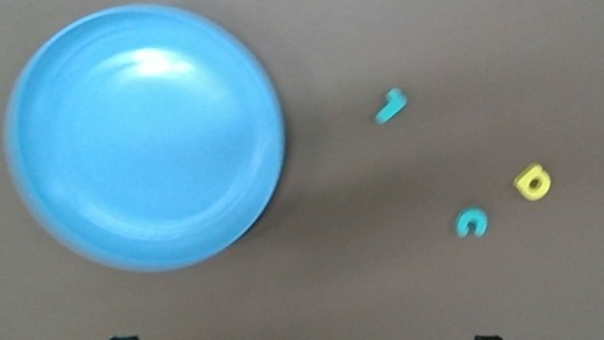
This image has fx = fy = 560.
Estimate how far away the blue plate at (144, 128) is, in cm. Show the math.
Physical size ~ 19.9 cm
Edges: (49, 41), (242, 234)
Size in the image = sqrt((242 - 49)**2 + (234 - 41)**2) = 273 px
Depth = focal length * physical size / size in the image = 560 * 19.9 / 273 = 40.8 cm
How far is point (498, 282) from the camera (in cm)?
48.7
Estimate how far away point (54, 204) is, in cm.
42.3
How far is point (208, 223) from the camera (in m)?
0.444
